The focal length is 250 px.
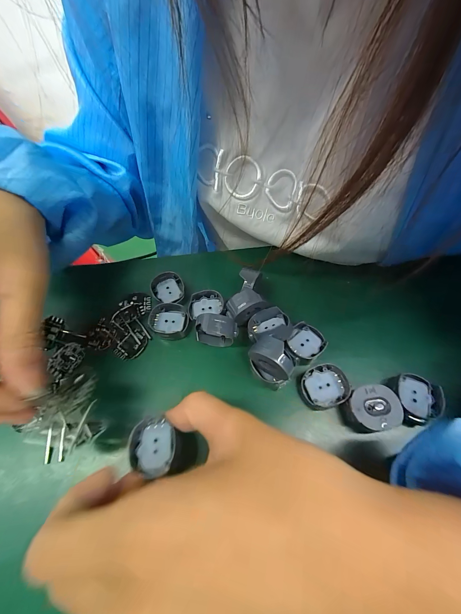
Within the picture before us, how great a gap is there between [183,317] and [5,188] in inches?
4.86

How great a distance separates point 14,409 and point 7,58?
7.107 ft

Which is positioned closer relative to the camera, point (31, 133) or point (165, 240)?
point (165, 240)

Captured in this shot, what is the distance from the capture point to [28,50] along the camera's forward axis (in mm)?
1412

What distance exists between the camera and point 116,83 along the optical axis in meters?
0.189

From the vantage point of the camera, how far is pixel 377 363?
0.173 m

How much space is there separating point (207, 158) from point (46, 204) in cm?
10.9

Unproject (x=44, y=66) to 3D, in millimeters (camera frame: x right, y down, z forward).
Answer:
(-1091, -1409, 1487)

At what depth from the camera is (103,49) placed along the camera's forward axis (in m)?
0.173

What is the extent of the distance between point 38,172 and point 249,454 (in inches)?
7.04

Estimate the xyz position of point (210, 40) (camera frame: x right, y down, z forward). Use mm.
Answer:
(-11, -142, 135)

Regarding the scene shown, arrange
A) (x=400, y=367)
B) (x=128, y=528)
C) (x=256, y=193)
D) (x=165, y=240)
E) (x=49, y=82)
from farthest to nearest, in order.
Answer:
1. (x=49, y=82)
2. (x=165, y=240)
3. (x=256, y=193)
4. (x=400, y=367)
5. (x=128, y=528)

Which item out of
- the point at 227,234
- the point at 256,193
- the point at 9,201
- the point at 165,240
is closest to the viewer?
the point at 9,201

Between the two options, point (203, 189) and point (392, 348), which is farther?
point (203, 189)

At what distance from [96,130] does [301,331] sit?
245 mm

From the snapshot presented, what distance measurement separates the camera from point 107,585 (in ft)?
0.239

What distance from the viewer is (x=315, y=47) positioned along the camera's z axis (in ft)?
0.385

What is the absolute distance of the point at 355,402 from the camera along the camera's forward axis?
0.148 metres

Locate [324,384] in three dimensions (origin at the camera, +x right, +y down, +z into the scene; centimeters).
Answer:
(5.9, 4.9, 16.0)

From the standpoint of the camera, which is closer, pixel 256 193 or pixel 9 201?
pixel 9 201

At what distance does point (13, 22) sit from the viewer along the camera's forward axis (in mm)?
1331

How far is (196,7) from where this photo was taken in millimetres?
126

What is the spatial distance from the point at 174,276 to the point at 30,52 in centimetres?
213.9
